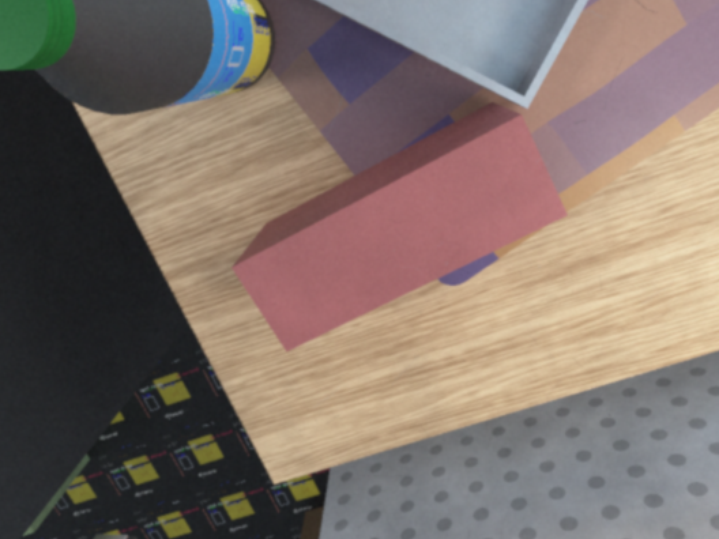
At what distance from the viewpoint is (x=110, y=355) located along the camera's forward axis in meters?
0.742

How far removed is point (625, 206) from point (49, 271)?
62.8 cm

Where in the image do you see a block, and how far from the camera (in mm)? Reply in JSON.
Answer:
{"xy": [399, 225], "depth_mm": 279}

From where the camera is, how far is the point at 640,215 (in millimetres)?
355

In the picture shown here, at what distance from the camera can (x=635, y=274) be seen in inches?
14.51

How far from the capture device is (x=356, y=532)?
0.508m

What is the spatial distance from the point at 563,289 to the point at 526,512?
7.70 inches

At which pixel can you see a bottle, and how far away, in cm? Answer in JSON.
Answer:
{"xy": [102, 18], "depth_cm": 16.7}

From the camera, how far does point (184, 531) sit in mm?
1633

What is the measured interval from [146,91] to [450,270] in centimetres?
16.0

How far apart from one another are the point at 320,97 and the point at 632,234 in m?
0.214

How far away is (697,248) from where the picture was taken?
1.181 ft

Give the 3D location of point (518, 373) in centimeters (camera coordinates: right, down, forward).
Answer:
(11.1, 7.2, 39.8)

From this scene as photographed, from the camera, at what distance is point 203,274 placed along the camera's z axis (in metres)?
0.386

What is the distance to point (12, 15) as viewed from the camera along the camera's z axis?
0.467 feet

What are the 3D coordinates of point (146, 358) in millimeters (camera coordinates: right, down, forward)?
(-297, 124, 813)
